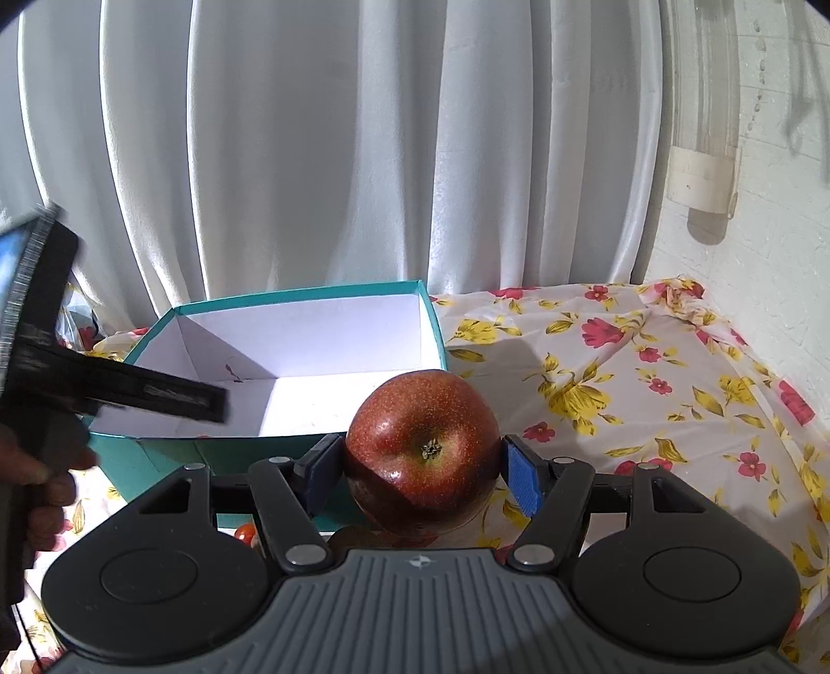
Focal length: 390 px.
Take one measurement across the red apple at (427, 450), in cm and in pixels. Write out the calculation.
Real span: about 5.5 cm
Edge pixels: (359, 505), (487, 404)
Span in pixels = sqrt((487 - 359)^2 + (505 - 404)^2) = 163 px
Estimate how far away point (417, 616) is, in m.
0.043
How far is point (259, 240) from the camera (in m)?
0.504
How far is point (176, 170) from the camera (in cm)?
42.0
